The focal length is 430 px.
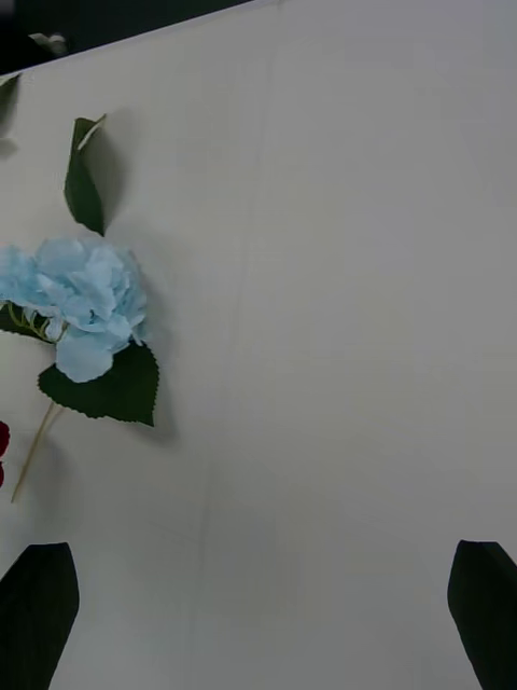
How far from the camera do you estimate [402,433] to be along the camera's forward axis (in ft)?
0.837

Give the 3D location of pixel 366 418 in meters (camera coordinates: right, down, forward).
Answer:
(0.071, 0.046, 0.266)

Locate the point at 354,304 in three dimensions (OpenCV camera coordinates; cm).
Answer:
(6.5, -2.7, 27.3)

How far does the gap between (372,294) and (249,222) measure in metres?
0.108

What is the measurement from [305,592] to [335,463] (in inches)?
3.58

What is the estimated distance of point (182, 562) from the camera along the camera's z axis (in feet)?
1.090

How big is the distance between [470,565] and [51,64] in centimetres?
56.0

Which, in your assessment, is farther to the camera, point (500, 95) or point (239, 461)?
point (239, 461)

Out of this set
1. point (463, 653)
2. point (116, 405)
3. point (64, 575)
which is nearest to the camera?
point (64, 575)

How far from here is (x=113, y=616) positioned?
367mm

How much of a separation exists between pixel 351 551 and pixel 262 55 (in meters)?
0.356

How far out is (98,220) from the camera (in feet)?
1.263

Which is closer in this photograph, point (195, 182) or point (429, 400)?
point (429, 400)

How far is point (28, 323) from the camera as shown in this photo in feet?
1.093

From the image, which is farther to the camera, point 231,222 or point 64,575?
point 231,222

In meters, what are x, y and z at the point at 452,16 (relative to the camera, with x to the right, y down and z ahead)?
(0.119, -0.196, 0.249)

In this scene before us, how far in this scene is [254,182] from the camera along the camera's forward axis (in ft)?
1.028

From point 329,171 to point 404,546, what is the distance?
0.243m

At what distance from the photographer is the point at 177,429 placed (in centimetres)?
34.0

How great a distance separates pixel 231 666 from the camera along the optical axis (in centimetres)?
30.7

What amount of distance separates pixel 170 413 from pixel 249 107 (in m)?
0.245

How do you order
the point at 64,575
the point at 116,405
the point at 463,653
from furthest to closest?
the point at 116,405, the point at 463,653, the point at 64,575

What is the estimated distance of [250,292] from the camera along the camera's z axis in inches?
12.27
